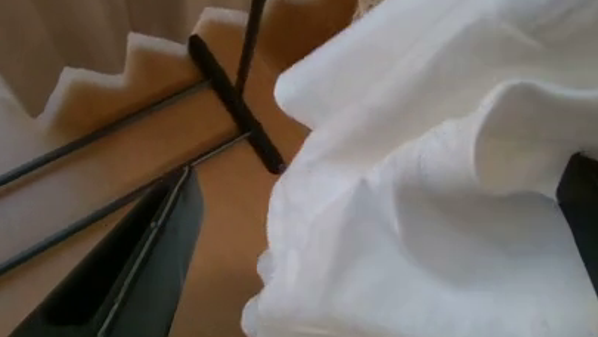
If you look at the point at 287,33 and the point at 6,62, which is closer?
the point at 6,62

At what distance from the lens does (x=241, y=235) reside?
117.6 centimetres

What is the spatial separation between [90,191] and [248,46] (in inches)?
19.25

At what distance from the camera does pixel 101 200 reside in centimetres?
112.2

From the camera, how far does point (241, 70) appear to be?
1082 mm

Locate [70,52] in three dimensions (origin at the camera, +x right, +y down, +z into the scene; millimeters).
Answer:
(-484, -245, 1094)

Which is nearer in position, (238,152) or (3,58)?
(3,58)

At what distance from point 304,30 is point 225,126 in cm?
38.5

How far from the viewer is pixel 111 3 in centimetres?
100.7

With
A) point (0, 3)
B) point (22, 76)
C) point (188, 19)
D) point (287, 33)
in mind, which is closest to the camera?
point (0, 3)

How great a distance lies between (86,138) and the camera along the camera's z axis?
1.148 meters

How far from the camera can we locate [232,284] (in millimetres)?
1129

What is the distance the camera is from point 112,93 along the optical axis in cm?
120.7

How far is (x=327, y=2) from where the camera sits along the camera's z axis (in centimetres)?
145.5

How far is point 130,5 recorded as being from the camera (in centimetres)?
110.6

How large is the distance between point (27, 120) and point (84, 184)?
187 mm

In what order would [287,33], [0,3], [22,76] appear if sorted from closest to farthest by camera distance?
[0,3] < [22,76] < [287,33]

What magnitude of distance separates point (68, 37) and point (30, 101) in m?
0.157

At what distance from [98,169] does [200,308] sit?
1.282 ft

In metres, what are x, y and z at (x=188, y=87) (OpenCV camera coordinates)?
(-0.273, -0.199, 1.252)

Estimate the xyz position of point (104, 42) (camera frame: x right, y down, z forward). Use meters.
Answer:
(-0.404, -0.262, 1.069)

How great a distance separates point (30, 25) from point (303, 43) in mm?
672

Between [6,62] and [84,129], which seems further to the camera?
[84,129]
